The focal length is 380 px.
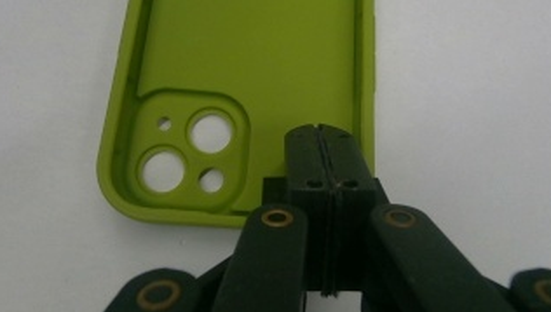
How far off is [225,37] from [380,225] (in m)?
0.084

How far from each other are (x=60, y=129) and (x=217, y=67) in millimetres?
52

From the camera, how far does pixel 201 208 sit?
0.112 m

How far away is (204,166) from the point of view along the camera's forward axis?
11.4 centimetres

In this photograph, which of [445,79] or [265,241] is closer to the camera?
[265,241]

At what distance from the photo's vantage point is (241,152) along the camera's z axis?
117mm

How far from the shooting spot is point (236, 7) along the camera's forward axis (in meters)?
0.126

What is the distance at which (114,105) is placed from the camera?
107 millimetres

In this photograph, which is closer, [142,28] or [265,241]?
[265,241]

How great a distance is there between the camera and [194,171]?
4.48 inches

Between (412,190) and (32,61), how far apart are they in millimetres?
127

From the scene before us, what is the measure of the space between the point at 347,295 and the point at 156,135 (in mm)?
74

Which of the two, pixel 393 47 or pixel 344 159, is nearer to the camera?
pixel 344 159

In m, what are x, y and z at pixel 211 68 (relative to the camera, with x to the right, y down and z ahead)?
(-0.021, -0.028, 0.121)

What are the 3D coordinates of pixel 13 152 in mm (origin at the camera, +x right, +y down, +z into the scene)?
(-78, -1, 113)

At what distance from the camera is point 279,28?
0.126 metres

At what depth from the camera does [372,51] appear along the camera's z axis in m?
0.120

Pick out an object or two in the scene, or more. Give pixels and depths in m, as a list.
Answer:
- green phone case (257, 56): 0.123 m
